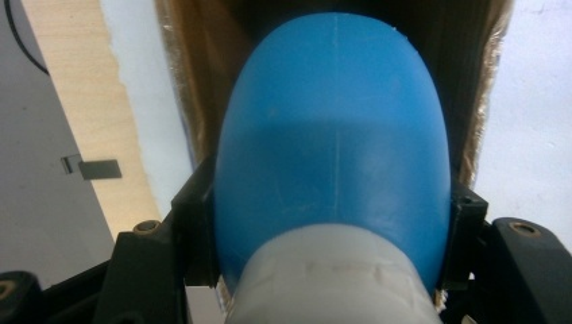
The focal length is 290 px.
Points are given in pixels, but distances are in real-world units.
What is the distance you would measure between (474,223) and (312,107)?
0.170 feet

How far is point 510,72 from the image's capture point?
23.7cm

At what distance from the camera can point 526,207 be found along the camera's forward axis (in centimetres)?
28.1

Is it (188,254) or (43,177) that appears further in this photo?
(43,177)

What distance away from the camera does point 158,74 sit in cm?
25.9

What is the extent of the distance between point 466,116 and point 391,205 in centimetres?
4.2

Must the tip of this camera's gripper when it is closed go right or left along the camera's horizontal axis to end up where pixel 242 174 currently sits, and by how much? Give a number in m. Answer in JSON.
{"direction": "left", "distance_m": 0.020}

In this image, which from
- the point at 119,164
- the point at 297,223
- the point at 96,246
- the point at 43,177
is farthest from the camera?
the point at 96,246

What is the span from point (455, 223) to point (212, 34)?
11.2 cm

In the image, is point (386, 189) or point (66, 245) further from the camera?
point (66, 245)

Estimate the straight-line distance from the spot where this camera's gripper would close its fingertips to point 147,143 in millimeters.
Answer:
226

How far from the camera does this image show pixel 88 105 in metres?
0.293

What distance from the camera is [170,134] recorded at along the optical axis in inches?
10.97

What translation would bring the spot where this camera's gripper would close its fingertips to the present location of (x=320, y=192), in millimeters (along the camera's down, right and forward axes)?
(-1, -2, -47)

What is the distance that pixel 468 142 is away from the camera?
0.253 ft

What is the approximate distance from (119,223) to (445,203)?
1.213 ft

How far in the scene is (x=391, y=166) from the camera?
0.224 feet

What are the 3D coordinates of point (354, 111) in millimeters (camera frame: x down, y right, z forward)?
(-12, 16, 69)

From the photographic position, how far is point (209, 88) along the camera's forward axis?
0.375 feet

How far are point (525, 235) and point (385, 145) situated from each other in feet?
0.129

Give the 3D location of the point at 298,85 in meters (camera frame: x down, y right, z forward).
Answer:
(-0.019, 0.003, 0.072)

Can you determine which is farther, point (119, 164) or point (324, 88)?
point (119, 164)

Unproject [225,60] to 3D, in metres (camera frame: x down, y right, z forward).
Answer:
(-0.046, -0.027, 0.133)

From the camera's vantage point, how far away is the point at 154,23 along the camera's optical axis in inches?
9.57

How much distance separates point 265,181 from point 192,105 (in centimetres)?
4.5

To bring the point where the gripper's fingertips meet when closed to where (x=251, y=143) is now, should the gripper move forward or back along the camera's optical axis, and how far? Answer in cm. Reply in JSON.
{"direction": "back", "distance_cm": 4.1}

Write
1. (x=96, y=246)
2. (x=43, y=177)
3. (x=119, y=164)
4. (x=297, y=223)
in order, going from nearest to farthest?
(x=297, y=223) < (x=119, y=164) < (x=43, y=177) < (x=96, y=246)
